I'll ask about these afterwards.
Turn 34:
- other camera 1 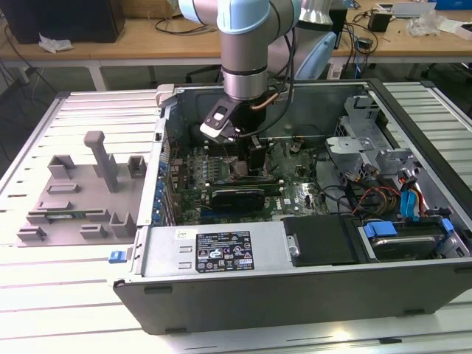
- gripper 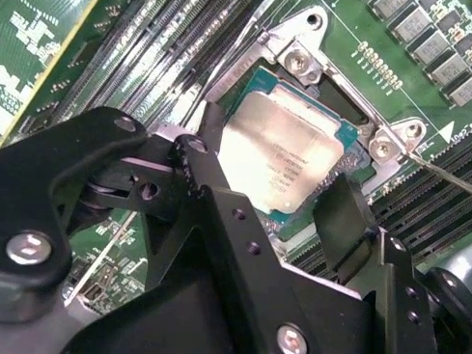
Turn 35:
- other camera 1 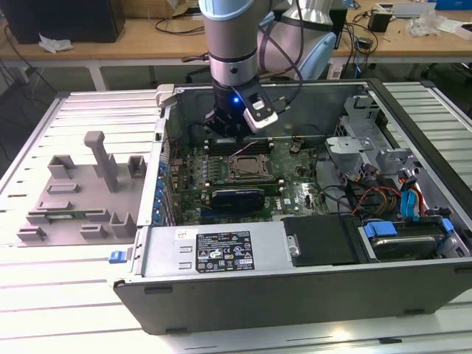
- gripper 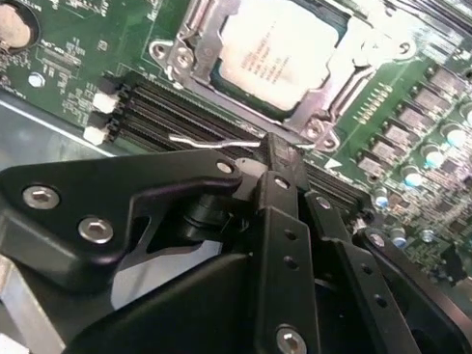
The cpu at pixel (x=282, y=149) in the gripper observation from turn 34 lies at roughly 14.5 centimeters from the camera.
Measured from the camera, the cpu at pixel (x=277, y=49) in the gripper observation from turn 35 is 16.4 centimeters away.
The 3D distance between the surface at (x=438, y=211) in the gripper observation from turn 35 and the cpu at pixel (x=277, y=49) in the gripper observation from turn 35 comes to 12.9 centimeters.
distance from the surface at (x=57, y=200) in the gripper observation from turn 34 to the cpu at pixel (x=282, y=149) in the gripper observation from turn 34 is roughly 8.7 centimeters
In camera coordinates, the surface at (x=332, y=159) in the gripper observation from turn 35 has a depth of 20.0 centimeters.
